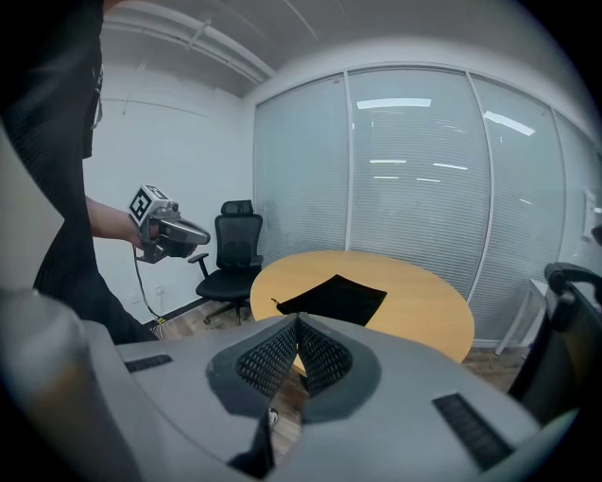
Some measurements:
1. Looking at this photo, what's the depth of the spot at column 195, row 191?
Somewhere near 3.8 ft.
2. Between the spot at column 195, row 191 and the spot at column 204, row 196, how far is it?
~0.3 ft
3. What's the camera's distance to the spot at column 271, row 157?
That's 4.5 ft.
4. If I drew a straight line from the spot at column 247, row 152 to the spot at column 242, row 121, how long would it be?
Best guess: 1.3 ft.
